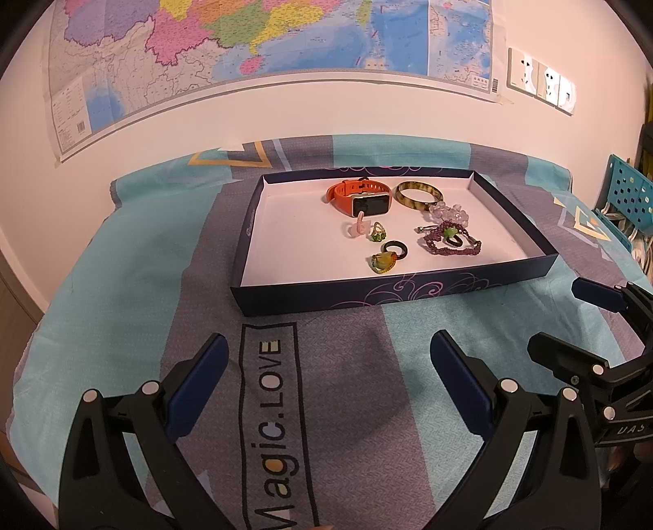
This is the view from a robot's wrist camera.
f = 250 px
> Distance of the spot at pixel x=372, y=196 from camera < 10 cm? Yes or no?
No.
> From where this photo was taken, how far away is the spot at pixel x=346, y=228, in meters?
Approximately 0.249 m.
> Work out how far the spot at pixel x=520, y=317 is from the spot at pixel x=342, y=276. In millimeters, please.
Approximately 160 mm.
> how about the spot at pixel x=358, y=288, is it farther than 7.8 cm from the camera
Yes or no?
Yes.
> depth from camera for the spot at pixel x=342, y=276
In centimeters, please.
Approximately 20.2 cm.
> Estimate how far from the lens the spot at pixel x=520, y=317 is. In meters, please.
Approximately 0.163 m.
